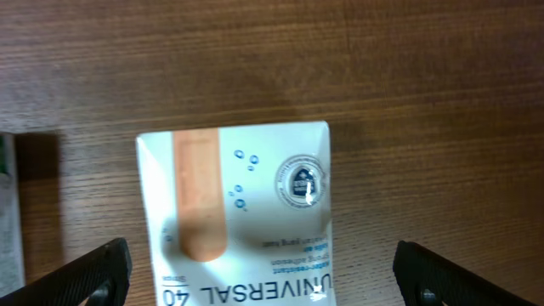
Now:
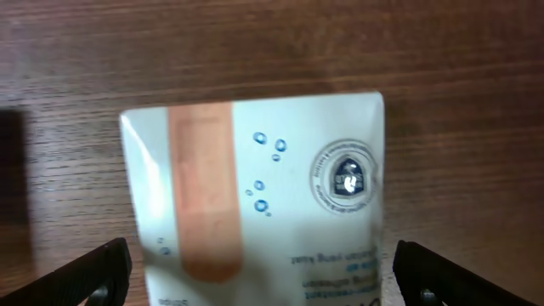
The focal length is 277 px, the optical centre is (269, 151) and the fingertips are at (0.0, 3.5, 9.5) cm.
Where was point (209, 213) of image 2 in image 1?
[202, 209]
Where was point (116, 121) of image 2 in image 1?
[133, 141]
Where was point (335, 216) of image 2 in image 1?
[294, 211]
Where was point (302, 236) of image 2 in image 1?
[270, 226]
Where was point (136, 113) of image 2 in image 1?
[148, 136]
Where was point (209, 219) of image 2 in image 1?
[201, 213]
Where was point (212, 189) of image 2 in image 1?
[203, 191]
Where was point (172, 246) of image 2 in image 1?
[173, 234]
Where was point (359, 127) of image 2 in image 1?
[310, 146]
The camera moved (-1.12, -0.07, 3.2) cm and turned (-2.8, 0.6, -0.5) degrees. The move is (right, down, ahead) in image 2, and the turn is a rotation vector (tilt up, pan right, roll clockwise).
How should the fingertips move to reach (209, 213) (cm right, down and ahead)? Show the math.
Same point in image 1: (202, 209)
Lens distortion: small
Without the rotation = (202, 209) rotated by (2.8, -0.6, 0.5) degrees = (199, 195)
Shift in y = 195 - 213 = -18 px
Pixels from centre = 195 - 151 = 44 px
Depth = (focal length · move down - pixels from centre · move ahead) / shift = (277 · (-0.07) - 44 · 3.2) / (-18) = (-19.39 - 140.8) / (-18) = -160.19 / (-18) = 8.9 cm
Right of the camera = (x - centre x) · depth / focal length = (209 - 269) · 8.9 / 277 = -1.9 cm
Down from the camera = (y - centre y) · depth / focal length = (213 - 151) · 8.9 / 277 = 2.0 cm
Offset = (right, down, depth) - fingertips = (-1.9, 2.0, 8.9) - (0.0, 3.5, 9.5) = (-1.9, -1.5, -0.6) cm
Between the fingers? maybe
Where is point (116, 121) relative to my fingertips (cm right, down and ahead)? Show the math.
Same point in image 1: (133, 141)
Lens distortion: small, but the shift is too small to rely on once the turn is undone
Depth ≈ 12.0 cm
Right of the camera = (x - centre x) · depth / focal length = (116 - 269) · 12.0 / 277 = -6.6 cm
Down from the camera = (y - centre y) · depth / focal length = (121 - 151) · 12.0 / 277 = -1.3 cm
Offset = (right, down, depth) - fingertips = (-6.6, -1.3, 12.0) - (0.0, 3.5, 9.5) = (-6.6, -4.8, 2.5) cm
Between the fingers? no
